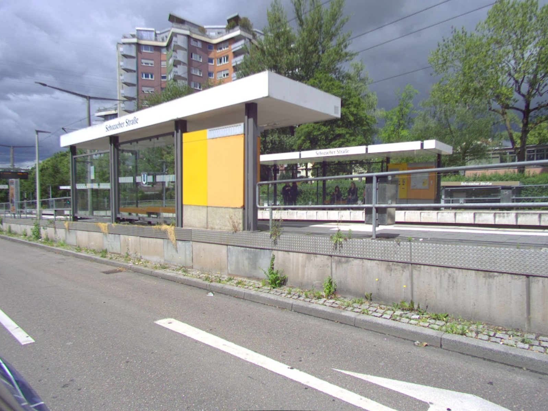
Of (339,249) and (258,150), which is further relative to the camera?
(258,150)

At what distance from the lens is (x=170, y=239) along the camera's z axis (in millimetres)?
7916

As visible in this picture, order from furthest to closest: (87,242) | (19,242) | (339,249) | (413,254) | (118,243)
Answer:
(19,242), (87,242), (118,243), (339,249), (413,254)

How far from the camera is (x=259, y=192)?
6206 millimetres

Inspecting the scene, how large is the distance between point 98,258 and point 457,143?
33.3 meters

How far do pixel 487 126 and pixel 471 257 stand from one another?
35135 mm

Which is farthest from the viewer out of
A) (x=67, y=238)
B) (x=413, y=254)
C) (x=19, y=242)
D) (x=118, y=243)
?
(x=19, y=242)

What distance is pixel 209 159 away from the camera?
703 cm

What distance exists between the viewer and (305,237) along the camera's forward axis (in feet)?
17.4

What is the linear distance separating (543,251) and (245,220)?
4.46 m

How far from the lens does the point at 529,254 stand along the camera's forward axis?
3.44m

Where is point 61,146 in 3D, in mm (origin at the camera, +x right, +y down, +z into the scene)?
(-7885, -2127, 12830)

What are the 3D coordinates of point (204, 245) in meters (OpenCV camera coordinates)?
(-1.44, 0.79, 7.11)

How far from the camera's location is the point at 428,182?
14451 mm

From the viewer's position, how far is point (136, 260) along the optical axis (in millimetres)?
8790

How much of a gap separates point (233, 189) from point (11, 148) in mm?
53282

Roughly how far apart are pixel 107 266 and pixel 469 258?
8.29 meters

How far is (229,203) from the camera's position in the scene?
261 inches

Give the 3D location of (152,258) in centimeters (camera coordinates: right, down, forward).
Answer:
(-304, 129, 861)

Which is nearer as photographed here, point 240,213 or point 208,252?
point 240,213

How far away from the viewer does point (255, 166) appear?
625cm

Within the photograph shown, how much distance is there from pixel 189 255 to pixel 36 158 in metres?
12.7

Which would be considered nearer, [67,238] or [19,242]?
[67,238]
